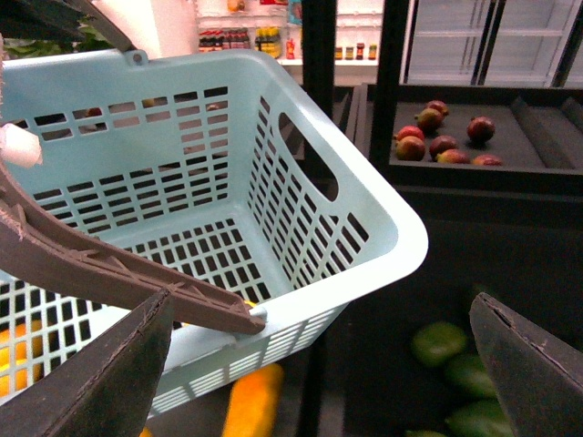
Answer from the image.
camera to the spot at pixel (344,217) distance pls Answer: 27.8 cm
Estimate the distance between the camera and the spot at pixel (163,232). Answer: 44.0 cm
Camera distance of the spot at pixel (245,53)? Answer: 36.3 cm
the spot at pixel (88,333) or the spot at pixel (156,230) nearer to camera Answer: The spot at pixel (88,333)
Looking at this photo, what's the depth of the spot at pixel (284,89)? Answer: 32.7 cm
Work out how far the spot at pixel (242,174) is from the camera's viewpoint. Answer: 44.3 cm
